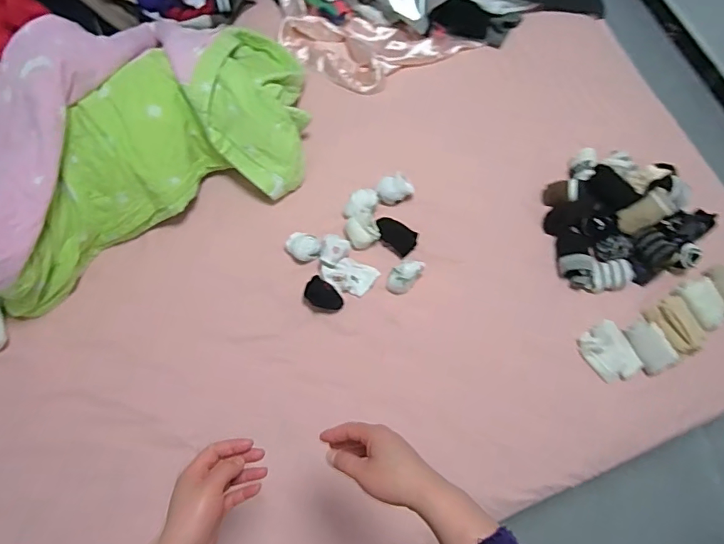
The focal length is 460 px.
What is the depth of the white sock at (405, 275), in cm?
92.6
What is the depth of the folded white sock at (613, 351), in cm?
89.9
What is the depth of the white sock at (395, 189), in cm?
99.1
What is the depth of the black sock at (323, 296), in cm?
92.0
